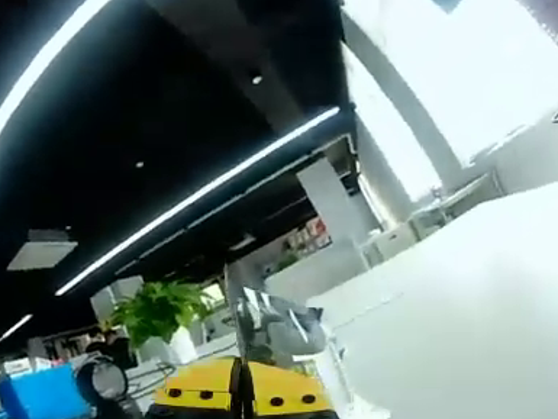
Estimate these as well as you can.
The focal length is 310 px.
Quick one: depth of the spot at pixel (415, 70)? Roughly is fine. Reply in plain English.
The spot at pixel (415, 70) sits about 1.9 meters away.
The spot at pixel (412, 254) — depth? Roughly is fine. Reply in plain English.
I'd say 0.8 meters.
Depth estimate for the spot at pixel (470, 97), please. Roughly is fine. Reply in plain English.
Maybe 1.4 meters.
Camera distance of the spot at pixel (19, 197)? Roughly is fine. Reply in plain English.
Approximately 2.5 meters.
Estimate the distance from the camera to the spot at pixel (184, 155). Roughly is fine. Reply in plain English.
It's 3.6 meters away.
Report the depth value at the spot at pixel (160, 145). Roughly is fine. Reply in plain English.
Roughly 3.1 meters.
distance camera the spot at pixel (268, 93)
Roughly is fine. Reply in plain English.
Approximately 3.3 meters.
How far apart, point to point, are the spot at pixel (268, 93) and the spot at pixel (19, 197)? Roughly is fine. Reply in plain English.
My estimate is 3.1 meters.
